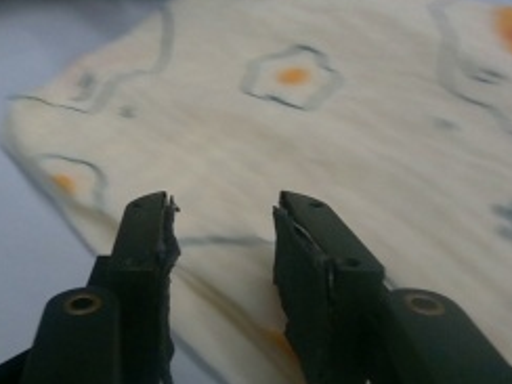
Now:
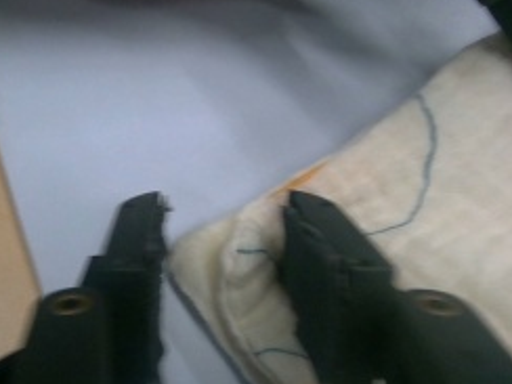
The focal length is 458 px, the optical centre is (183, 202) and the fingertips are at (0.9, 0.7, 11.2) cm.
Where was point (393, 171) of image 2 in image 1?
[142, 50]
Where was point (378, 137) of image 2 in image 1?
[136, 33]
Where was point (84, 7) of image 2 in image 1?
out of view
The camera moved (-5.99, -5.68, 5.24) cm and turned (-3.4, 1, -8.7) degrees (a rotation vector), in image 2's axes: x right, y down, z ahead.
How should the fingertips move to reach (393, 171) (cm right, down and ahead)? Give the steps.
Same point in image 1: (142, 50)
Lens distortion: small
Corrected for the turn = (142, 50) rotated by (3.4, -1, 8.7) degrees = (159, 14)
Shift in x = 159 - 393 = -234 px
Pixels from centre = 159 - 183 = -24 px
Depth = (focal length * move right - pixels from centre * move ahead) / shift = (458 * (-5.99) - (-24) * 5.24) / (-234) = (-2743.42 - (-125.76)) / (-234) = -2617.66 / (-234) = 11.2 cm
Right of the camera = (x - centre x) * depth / focal length = (393 - 183) * 11.2 / 458 = 5.1 cm
Down from the camera = (y - centre y) * depth / focal length = (171 - 202) * 11.2 / 458 = -0.8 cm
From the fingertips = (right, down, depth) - fingertips = (5.1, -0.8, 11.2) - (0.9, 0.7, 11.2) = (4.2, -1.5, 0.0) cm
Between the fingers? maybe
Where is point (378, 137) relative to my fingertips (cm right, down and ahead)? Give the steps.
Same point in image 1: (136, 33)
Lens distortion: small
Corrected for the turn = (136, 33) rotated by (3.4, -1, 8.7) degrees = (156, -5)
Shift in x = 156 - 378 = -222 px
Pixels from centre = 156 - 183 = -27 px
Depth = (focal length * move right - pixels from centre * move ahead) / shift = (458 * (-5.99) - (-27) * 5.24) / (-222) = (-2743.42 - (-141.48)) / (-222) = -2601.94 / (-222) = 11.7 cm
Right of the camera = (x - centre x) * depth / focal length = (378 - 183) * 11.7 / 458 = 5.0 cm
Down from the camera = (y - centre y) * depth / focal length = (137 - 202) * 11.7 / 458 = -1.7 cm
From the fingertips = (right, down, depth) - fingertips = (5.0, -1.7, 11.7) - (0.9, 0.7, 11.2) = (4.1, -2.4, 0.5) cm
Between the fingers? no
